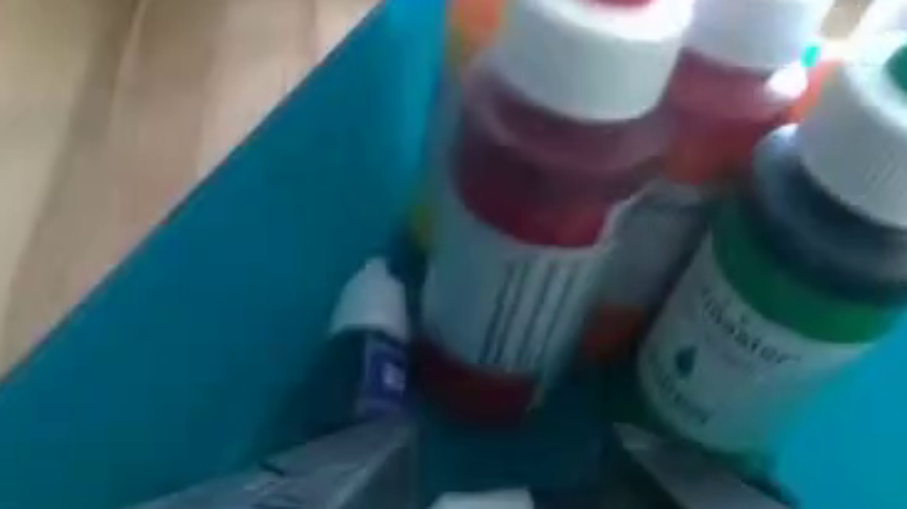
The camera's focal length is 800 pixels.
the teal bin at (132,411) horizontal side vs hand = left
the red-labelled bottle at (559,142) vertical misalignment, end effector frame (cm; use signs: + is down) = -3.8
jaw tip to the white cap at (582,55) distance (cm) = 5.7
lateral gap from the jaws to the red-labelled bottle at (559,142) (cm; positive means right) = +0.8
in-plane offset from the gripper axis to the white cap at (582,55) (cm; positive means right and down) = [+1.0, -5.1]
